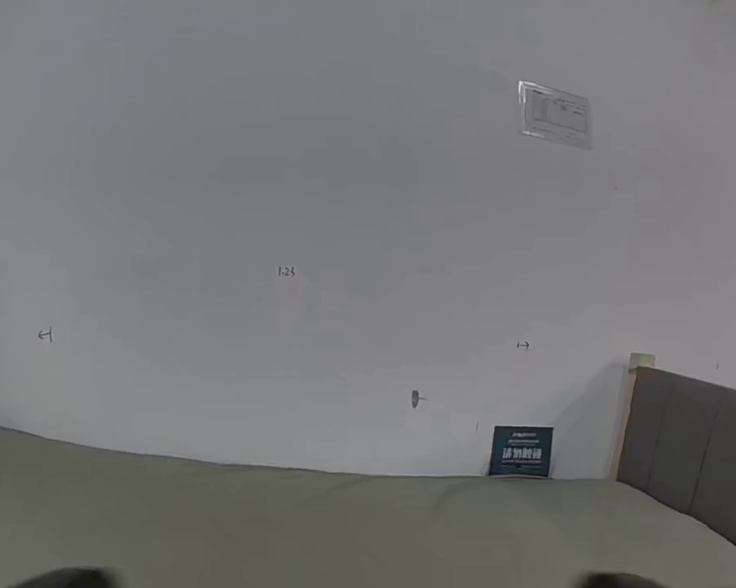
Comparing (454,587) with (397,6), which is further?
(397,6)

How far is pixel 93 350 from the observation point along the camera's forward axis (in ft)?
3.39

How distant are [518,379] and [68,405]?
118.2 centimetres

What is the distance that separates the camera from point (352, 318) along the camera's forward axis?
1.10 meters

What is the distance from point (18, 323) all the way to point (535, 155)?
1.45 m

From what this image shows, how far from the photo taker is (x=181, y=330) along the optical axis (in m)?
1.06

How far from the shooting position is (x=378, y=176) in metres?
1.12

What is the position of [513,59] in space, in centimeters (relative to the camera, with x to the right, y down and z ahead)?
(40.1, -65.9, 116.0)

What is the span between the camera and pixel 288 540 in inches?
26.68

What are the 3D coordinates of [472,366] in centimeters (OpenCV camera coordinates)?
(26.2, 17.9, 113.1)

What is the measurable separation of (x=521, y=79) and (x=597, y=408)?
3.048ft

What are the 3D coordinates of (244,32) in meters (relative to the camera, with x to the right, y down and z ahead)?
(-0.317, -0.701, 1.090)

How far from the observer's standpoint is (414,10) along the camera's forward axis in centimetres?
113.4

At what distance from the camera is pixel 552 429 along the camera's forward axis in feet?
3.77

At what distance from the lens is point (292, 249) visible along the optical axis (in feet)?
3.58

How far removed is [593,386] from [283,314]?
852 millimetres

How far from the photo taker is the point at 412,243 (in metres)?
1.12

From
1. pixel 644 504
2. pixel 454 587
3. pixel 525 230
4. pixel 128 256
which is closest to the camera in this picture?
pixel 454 587

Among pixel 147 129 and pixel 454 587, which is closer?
pixel 454 587

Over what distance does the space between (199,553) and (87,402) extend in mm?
647

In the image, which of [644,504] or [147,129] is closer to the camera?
[644,504]

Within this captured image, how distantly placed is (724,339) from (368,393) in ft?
3.87

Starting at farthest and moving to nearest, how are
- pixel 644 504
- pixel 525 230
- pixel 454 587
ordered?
1. pixel 525 230
2. pixel 644 504
3. pixel 454 587
